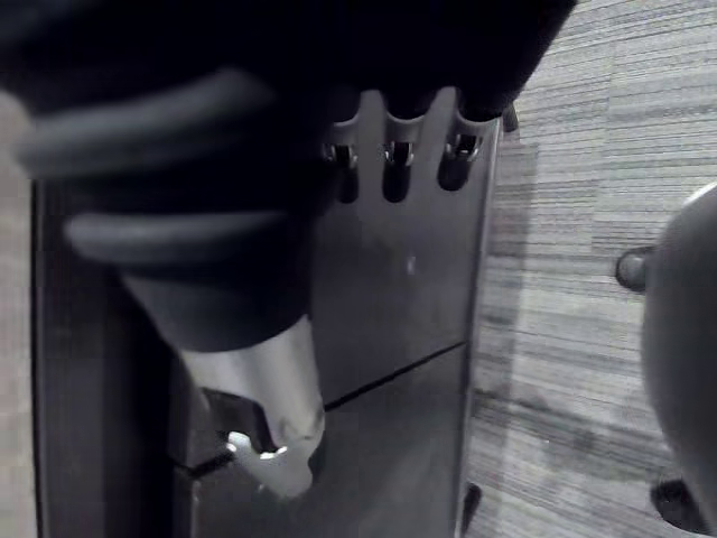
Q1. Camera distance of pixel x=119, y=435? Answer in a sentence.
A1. Seen from the camera, pixel x=119, y=435 lies at a depth of 9.7 cm.

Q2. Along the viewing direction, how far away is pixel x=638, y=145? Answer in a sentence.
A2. In this image, the depth of pixel x=638, y=145 is roughly 50.4 cm.

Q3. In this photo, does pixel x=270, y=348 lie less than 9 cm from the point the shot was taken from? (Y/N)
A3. Y

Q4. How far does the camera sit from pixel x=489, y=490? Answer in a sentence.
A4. The image puts pixel x=489, y=490 at a depth of 61.7 cm.

